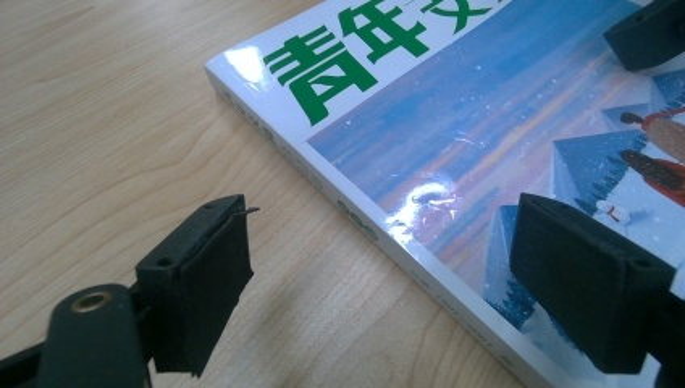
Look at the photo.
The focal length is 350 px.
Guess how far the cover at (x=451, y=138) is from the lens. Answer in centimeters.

Maybe 13.6 cm.

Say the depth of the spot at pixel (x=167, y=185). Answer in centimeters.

The camera is 15.0 cm from the spot at pixel (x=167, y=185).

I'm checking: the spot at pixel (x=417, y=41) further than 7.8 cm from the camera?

Yep

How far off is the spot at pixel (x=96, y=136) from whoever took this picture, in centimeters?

The depth is 16.8 cm.

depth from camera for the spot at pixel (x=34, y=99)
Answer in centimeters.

Estimated at 18.4 cm.

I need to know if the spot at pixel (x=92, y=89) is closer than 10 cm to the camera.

Nope

